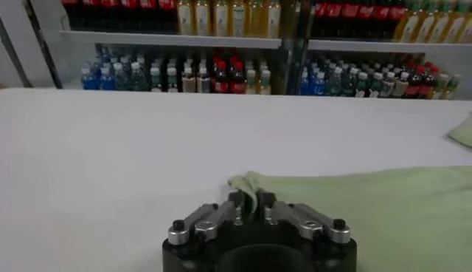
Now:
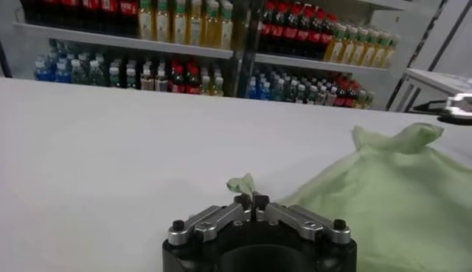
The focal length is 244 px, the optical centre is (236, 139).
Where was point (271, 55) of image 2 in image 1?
[326, 39]
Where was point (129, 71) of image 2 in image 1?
[170, 70]
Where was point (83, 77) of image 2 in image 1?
[126, 80]
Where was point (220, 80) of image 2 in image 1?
[267, 73]
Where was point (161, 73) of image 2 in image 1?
[203, 70]
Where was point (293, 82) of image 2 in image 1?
[353, 70]
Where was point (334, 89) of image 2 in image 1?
[405, 74]
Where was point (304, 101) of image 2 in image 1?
[367, 92]
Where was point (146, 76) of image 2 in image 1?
[187, 75]
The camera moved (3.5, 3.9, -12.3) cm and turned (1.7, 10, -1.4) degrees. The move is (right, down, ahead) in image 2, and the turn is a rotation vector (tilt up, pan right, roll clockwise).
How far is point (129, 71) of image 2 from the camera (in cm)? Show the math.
Match in image 1: (170, 70)
Lens distortion: small
With the camera's turn undone = (170, 70) rotated by (-1.7, -10, 1.4) degrees = (124, 71)
Parallax in x = 124 - 129 = -5 px, too small to triangulate
Depth by eye ≈ 115.4 cm
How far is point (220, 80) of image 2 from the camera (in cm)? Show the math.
Match in image 1: (267, 73)
Lens distortion: small
With the camera's turn undone = (267, 73) rotated by (-1.7, -10, 1.4) degrees = (226, 81)
Parallax in x = 226 - 220 = 6 px, too small to triangulate
Depth by eye ≈ 127.1 cm
